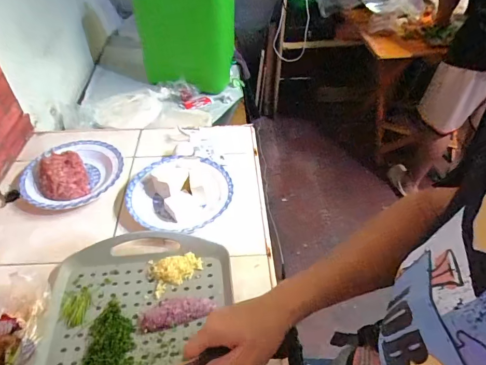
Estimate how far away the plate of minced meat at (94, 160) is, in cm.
74.1
